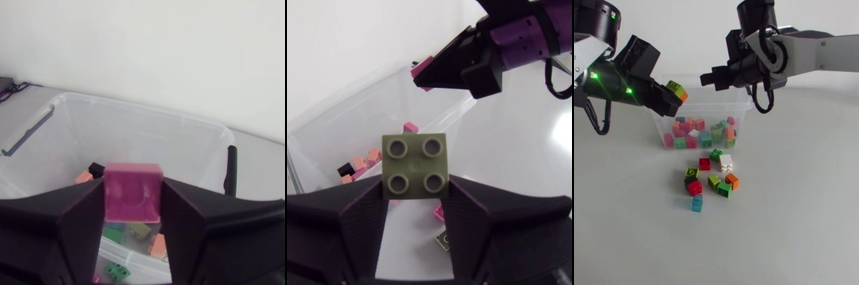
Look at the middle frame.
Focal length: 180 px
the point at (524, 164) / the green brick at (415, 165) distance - 37.4cm
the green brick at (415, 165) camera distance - 7.9cm
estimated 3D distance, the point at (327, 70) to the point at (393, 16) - 29.8cm
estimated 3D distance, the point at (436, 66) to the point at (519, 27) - 8.6cm
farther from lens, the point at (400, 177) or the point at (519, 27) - The point at (519, 27)
